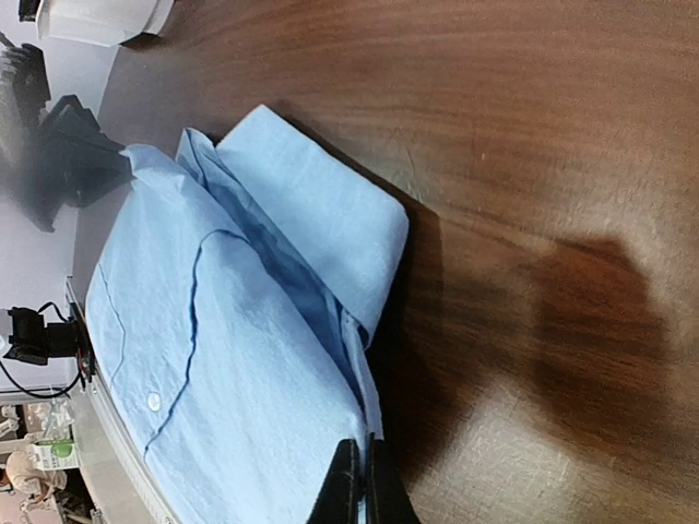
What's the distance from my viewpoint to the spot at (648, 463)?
8.5 cm.

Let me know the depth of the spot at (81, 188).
22.1 cm.

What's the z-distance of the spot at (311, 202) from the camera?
16.7 cm.

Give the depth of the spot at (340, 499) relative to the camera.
6.4 cm.

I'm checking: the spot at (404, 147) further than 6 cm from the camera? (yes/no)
Yes.

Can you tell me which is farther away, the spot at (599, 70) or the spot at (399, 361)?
The spot at (399, 361).

